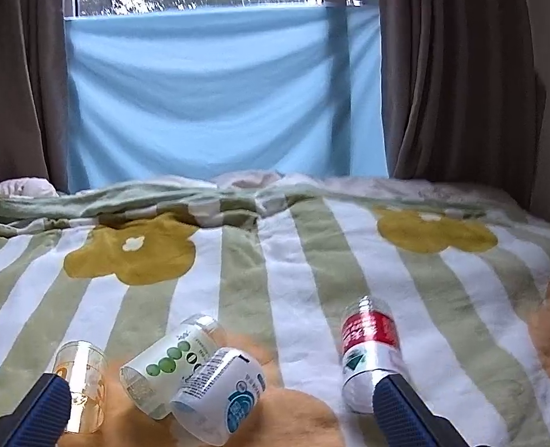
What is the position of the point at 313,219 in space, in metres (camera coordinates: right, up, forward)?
(0.070, 0.008, 0.654)

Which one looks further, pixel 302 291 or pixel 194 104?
pixel 194 104

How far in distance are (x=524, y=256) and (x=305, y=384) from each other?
43.8 cm

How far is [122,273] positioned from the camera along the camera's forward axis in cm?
52.7

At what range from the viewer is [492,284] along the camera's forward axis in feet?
1.52

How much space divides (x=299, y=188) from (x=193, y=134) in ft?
1.66

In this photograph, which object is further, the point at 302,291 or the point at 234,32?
the point at 234,32

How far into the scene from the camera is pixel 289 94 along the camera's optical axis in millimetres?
1127

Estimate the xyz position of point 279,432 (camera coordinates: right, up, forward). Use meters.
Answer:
(0.009, -0.180, 0.279)

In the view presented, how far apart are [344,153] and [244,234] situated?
0.69m

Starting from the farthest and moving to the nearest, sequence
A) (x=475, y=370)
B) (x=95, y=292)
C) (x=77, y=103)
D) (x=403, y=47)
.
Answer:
(x=77, y=103) > (x=403, y=47) > (x=95, y=292) > (x=475, y=370)

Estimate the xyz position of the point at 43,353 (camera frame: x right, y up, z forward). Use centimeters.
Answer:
(-27.9, -15.2, 35.2)

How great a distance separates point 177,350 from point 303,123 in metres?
0.98

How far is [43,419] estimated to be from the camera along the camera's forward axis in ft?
0.25

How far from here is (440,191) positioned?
0.95 m

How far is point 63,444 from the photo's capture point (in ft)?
0.78

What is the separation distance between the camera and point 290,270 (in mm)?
533

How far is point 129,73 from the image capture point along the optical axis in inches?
40.72

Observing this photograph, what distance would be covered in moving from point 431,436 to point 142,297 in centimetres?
45.9

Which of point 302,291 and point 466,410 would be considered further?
point 302,291

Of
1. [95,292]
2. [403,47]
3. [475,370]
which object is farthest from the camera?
[403,47]

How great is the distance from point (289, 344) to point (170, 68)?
3.205ft

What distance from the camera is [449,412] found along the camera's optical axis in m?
0.29
